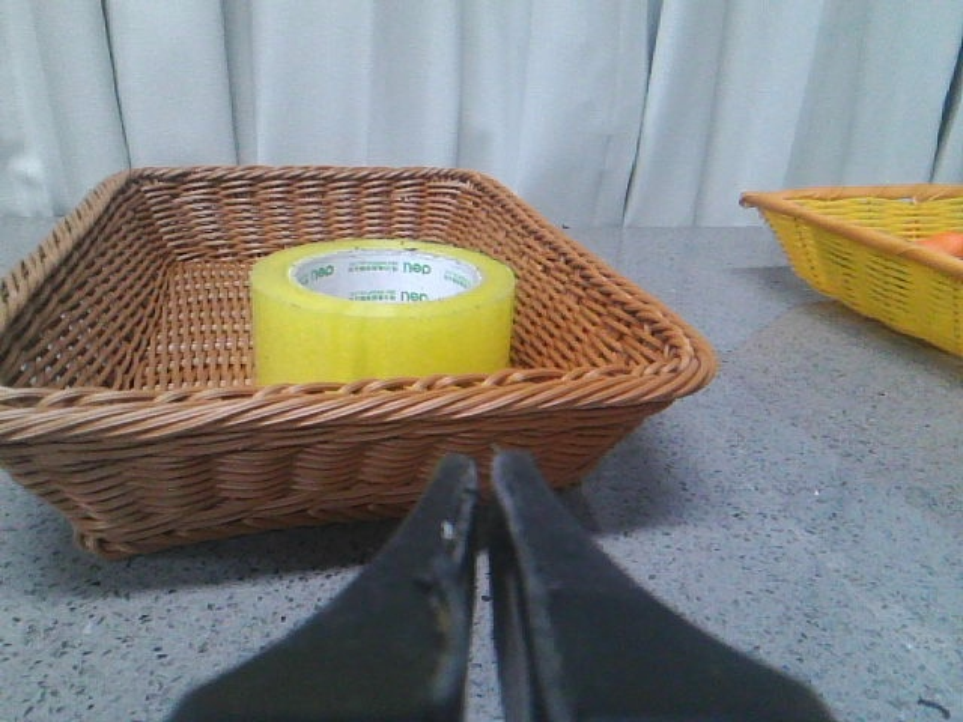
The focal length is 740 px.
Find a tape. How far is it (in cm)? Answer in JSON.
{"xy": [346, 312], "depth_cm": 26.7}
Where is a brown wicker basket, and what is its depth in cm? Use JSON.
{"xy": [139, 424], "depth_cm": 19.0}
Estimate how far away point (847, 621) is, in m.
0.23
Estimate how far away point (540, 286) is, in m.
0.37
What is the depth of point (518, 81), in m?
0.64
